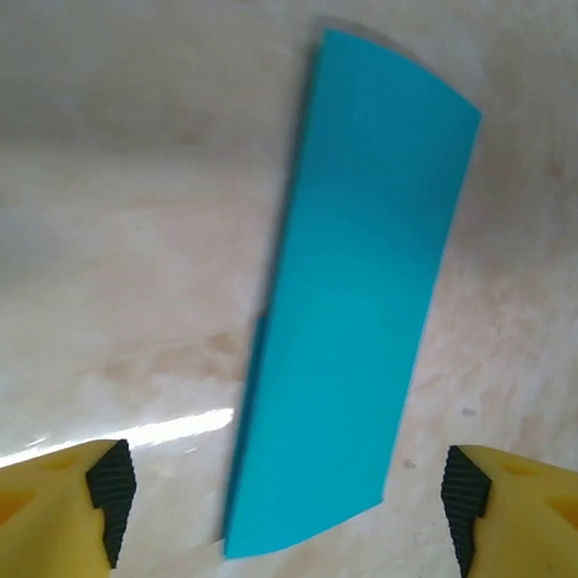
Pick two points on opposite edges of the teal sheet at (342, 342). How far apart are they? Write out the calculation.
Real span ~ 21.2 cm
Edges: (300, 540), (404, 58)
Apparent span = sqrt((404 - 300)**2 + (540 - 58)**2) = 493 px
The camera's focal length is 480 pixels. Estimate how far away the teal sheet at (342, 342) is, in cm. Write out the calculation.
Distance = focal length * real span / apparent span = 480 * 21.2 / 493 = 20.6 cm
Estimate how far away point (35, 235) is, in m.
0.126
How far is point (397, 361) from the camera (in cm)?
22.7
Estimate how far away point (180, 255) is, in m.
0.152
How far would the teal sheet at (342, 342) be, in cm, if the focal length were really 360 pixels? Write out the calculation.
Distance = focal length * real span / apparent span = 360 * 21.2 / 493 = 15.5 cm
